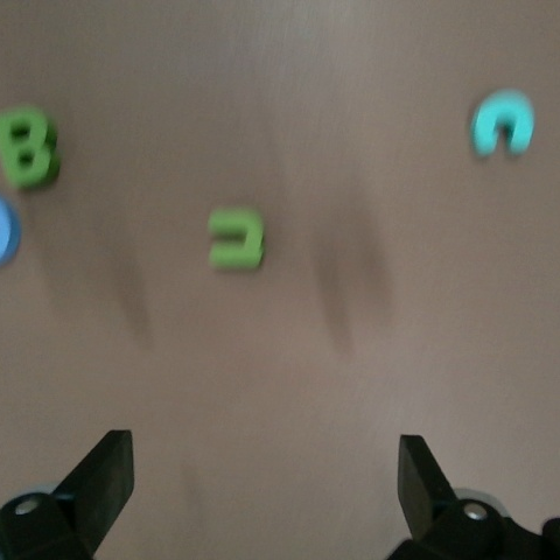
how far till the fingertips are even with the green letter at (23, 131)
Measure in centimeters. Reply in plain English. Looks like 5.3cm.
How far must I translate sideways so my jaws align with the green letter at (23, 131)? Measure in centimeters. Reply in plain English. That's 11.4cm to the left.
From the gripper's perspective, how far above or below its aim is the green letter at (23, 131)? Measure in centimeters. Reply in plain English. Jog 12.9cm up.
